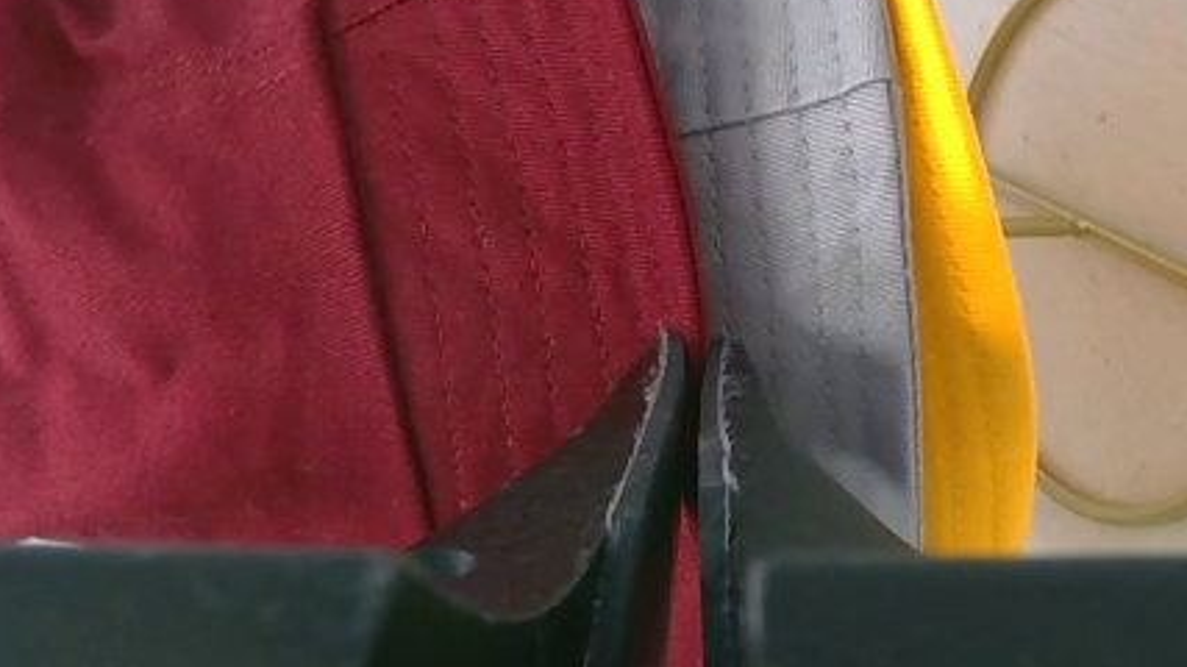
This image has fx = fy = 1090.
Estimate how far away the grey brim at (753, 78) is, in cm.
14.8
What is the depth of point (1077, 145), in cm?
28.2
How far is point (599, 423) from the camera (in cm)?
11.0
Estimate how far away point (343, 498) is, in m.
0.154
